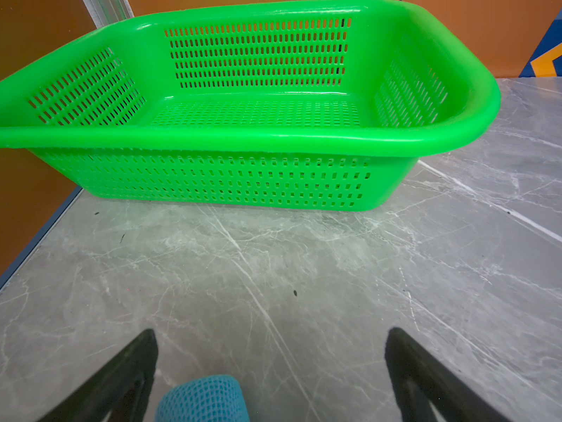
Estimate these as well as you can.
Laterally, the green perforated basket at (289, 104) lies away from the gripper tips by 0.8 in right.
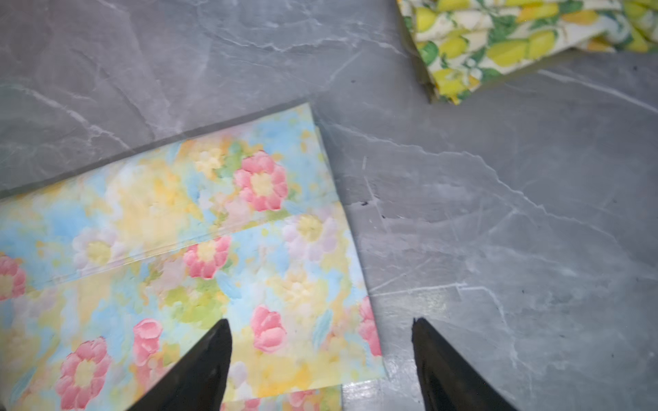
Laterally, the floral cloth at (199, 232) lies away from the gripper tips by 4.5 in left.
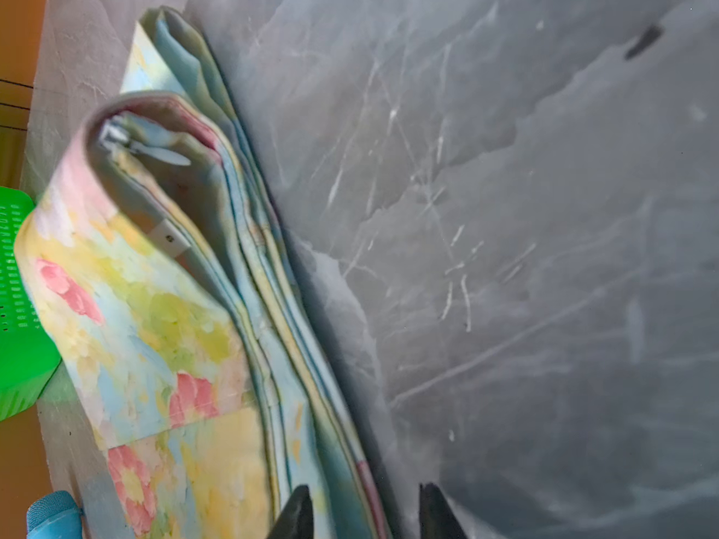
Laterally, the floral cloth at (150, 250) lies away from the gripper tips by 3.0 in left.
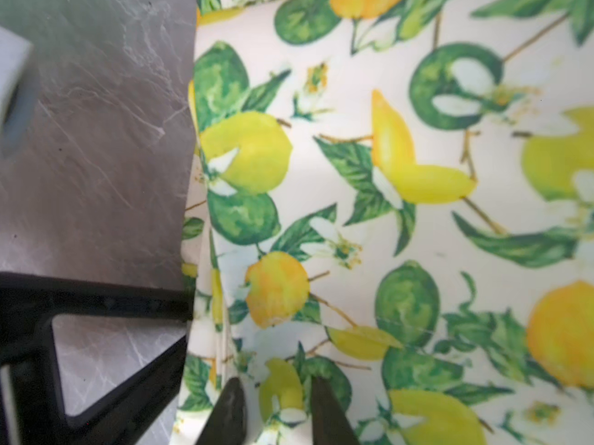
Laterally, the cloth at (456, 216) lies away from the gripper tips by 2.0 in right.
